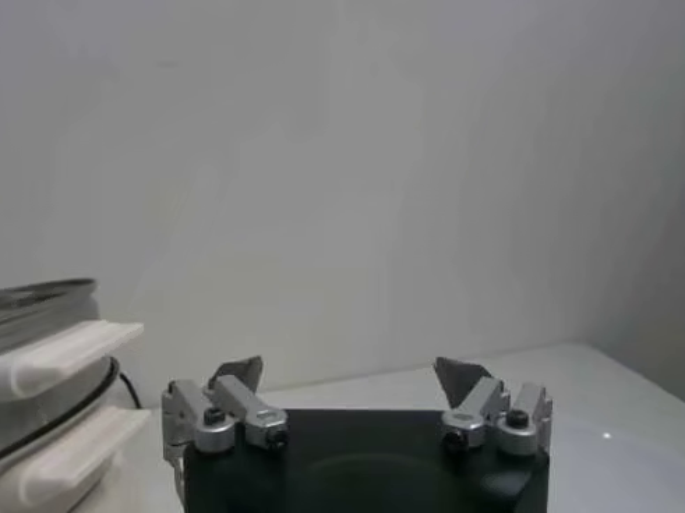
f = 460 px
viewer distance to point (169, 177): 60.5 cm
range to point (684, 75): 57.3 cm
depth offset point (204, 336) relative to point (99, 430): 36.4 cm
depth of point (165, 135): 59.8 cm
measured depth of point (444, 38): 57.1 cm
